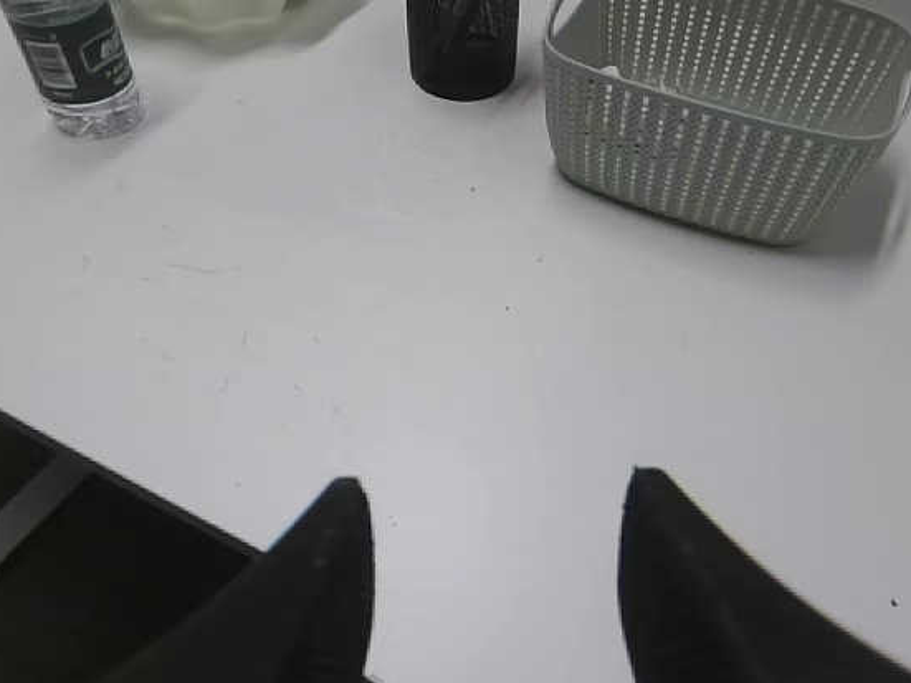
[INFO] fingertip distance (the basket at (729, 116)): 35.9 cm
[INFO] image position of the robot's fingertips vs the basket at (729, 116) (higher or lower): lower
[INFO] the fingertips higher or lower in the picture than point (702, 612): higher
